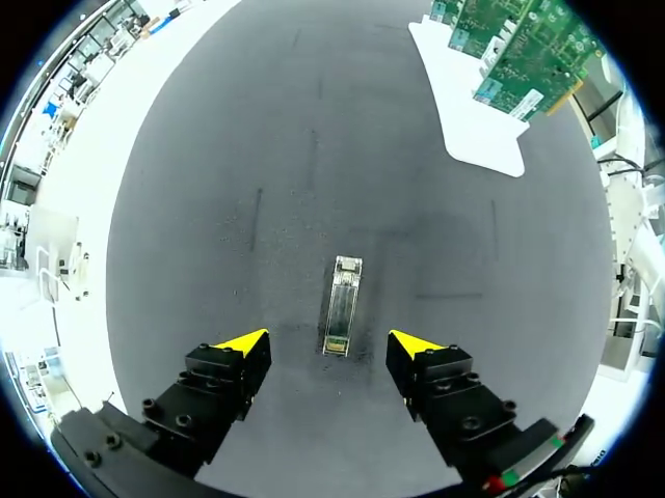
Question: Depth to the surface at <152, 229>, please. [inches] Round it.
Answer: 5 in

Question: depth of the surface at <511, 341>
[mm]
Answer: 115 mm

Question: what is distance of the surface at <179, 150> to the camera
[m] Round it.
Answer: 0.14 m

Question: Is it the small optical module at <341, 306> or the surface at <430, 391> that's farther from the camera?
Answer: the small optical module at <341, 306>

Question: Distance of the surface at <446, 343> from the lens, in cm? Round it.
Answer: 12 cm

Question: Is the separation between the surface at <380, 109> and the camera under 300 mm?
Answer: yes

